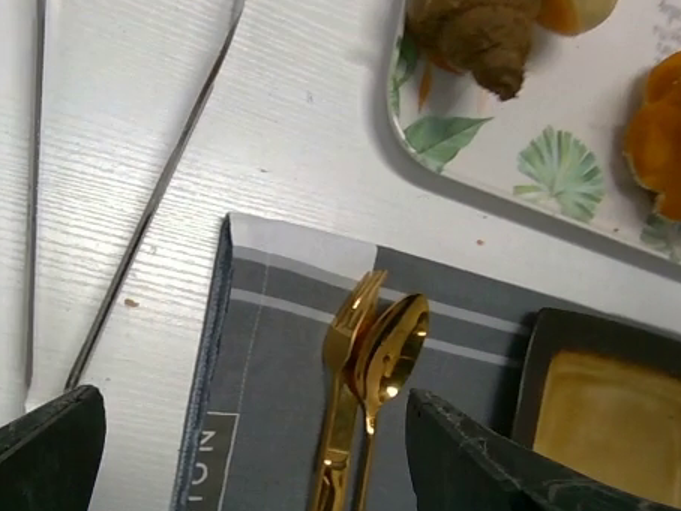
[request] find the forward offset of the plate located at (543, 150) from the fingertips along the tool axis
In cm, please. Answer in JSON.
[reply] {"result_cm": 25}
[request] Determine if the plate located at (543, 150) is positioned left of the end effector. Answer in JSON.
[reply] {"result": false}
